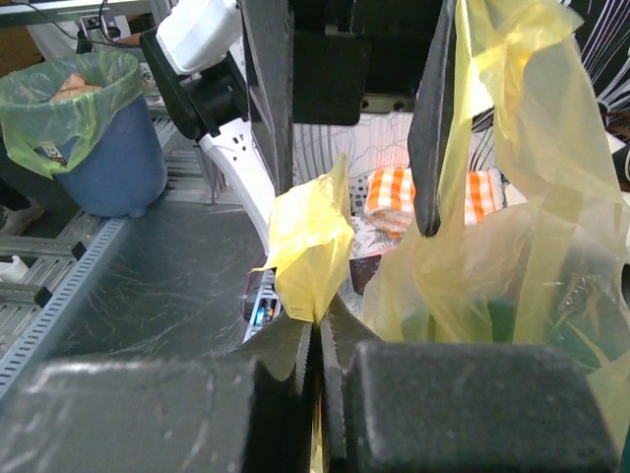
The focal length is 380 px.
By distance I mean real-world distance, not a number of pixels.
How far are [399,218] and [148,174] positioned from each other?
52.9cm

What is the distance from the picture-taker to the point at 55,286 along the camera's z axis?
70.8 cm

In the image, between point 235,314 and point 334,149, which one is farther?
point 334,149

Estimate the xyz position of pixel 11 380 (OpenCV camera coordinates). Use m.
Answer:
(-0.470, 0.213, 0.581)

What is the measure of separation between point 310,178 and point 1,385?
65.3cm

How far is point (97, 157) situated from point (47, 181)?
365 mm

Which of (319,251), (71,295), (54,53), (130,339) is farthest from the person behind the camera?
(54,53)

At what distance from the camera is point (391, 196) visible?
0.705 meters

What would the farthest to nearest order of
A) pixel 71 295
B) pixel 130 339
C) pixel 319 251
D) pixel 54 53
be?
pixel 54 53, pixel 71 295, pixel 130 339, pixel 319 251

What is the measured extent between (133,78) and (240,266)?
0.394 metres

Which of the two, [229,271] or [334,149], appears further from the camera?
[334,149]

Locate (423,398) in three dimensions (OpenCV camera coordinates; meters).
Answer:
(0.009, 0.014, 0.034)

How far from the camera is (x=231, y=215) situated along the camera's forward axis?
821mm

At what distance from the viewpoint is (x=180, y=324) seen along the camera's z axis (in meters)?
0.637

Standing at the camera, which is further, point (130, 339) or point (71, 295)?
point (71, 295)

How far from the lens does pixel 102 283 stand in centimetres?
70.6

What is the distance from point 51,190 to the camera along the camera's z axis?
36.57 inches

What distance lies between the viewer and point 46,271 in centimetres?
73.0

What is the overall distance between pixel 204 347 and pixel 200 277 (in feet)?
0.482

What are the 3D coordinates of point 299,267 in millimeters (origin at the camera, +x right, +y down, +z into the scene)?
(-5, 7, 106)

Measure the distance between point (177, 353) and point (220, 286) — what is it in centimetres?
13.7

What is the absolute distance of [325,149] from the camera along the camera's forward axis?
79.7cm

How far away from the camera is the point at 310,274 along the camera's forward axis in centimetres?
10.6
